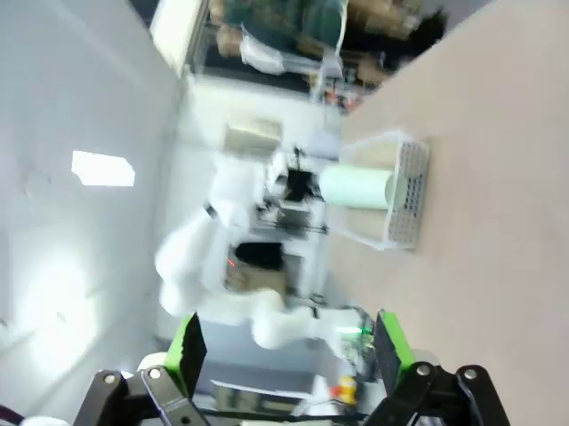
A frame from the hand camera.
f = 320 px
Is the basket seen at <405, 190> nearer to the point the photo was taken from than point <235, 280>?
Yes
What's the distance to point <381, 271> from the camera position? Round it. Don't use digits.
Seventy centimetres
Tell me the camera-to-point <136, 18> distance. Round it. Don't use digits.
Two hundred twenty-four centimetres
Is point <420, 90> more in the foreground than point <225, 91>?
Yes
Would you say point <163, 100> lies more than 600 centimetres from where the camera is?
No
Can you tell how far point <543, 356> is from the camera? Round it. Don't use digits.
Twenty-three centimetres
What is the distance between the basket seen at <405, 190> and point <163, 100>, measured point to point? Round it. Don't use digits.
Three hundred sixty-six centimetres
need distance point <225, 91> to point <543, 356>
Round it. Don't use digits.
Four hundred thirty-eight centimetres
